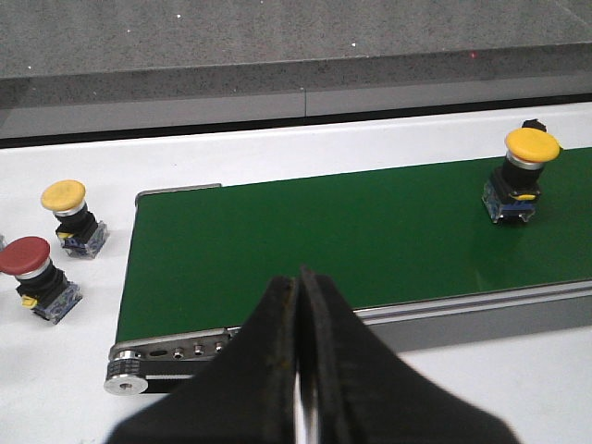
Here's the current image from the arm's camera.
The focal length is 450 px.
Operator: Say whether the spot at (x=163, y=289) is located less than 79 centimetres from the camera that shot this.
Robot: Yes.
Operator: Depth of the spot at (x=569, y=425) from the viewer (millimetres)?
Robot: 332 millimetres from the camera.
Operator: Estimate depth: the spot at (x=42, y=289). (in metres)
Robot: Somewhere near 0.38 metres.
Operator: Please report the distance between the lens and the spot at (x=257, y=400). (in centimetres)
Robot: 6 centimetres from the camera.
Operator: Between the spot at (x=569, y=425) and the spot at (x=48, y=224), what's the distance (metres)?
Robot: The distance is about 0.51 metres.
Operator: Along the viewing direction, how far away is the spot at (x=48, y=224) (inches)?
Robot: About 19 inches from the camera.
